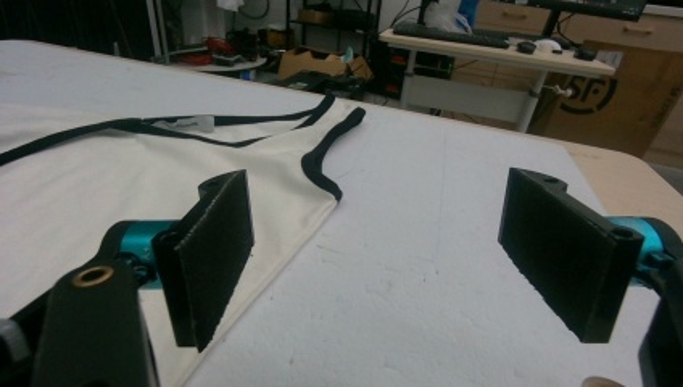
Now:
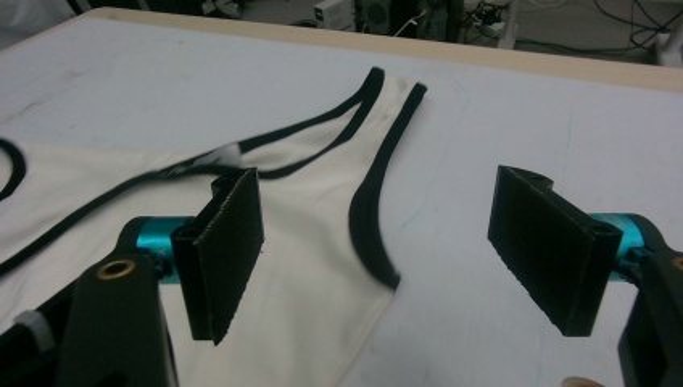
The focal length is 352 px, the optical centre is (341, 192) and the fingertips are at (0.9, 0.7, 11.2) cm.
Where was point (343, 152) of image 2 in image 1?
[297, 135]
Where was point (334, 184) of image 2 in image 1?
[287, 150]
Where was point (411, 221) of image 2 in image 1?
[345, 175]
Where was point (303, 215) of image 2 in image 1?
[264, 162]
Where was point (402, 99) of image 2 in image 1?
[346, 113]
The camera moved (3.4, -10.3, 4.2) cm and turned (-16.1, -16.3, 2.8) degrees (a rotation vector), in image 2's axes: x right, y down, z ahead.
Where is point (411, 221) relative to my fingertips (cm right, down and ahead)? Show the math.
In image 1: (345, 175)
Lens distortion: small
Without the rotation = (345, 175) rotated by (16.1, 16.3, -2.8) degrees = (449, 65)
Shift in y = 65 - 221 = -156 px
Pixels from centre = 65 - 192 = -127 px
Depth = (focal length * move down - pixels from centre * move ahead) / shift = (352 * (-10.3) - (-127) * 4.2) / (-156) = (-3625.6 - (-533.4)) / (-156) = -3092.2 / (-156) = 19.8 cm
Right of the camera = (x - centre x) * depth / focal length = (411 - 341) * 19.8 / 352 = 3.9 cm
Down from the camera = (y - centre y) * depth / focal length = (221 - 192) * 19.8 / 352 = 1.6 cm
Offset = (right, down, depth) - fingertips = (3.9, 1.6, 19.8) - (0.9, 0.7, 11.2) = (3.0, 0.9, 8.6) cm
If I closed now, would that point be between the fingertips? no
